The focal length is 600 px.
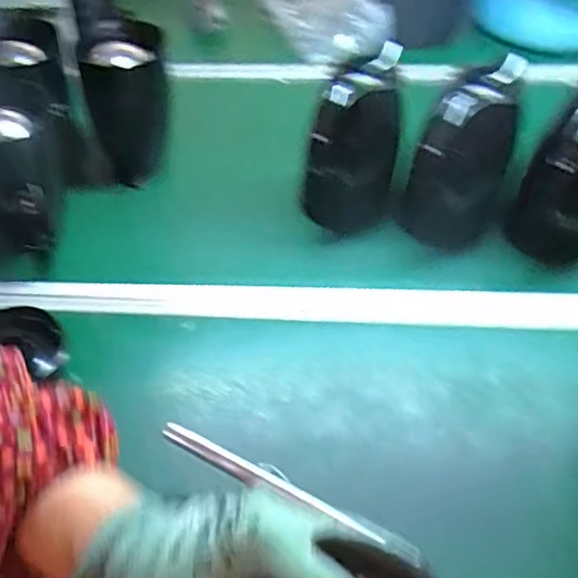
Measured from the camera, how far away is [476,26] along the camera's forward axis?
1.132 m

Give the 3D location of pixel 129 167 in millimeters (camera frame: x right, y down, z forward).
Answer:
(-256, -194, 933)

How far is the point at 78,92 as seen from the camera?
84.7 cm

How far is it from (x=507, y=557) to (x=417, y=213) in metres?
0.450

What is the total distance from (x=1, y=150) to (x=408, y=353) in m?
0.533

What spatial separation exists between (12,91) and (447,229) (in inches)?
23.67

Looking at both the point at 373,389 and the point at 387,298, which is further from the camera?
the point at 387,298

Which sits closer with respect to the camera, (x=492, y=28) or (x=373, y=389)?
(x=373, y=389)

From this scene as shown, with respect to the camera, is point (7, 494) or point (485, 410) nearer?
point (7, 494)

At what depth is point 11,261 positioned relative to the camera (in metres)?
0.814

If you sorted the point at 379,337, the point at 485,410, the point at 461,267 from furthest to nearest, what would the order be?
the point at 461,267, the point at 379,337, the point at 485,410

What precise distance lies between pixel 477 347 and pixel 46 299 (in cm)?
50.5

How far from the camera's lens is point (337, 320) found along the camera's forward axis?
0.718m

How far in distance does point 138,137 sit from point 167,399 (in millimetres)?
455

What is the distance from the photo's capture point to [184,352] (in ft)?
2.227

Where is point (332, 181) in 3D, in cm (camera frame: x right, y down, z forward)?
(5.6, -15.1, 86.0)

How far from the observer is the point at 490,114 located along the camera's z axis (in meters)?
0.763

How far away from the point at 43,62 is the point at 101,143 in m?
0.184

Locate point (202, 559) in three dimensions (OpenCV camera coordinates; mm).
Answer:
(-38, 114, 251)

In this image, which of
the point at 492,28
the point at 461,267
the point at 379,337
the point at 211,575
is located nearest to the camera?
the point at 211,575

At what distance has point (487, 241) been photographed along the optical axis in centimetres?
81.0

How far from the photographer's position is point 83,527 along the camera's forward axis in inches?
10.98

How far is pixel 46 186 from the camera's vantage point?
748mm
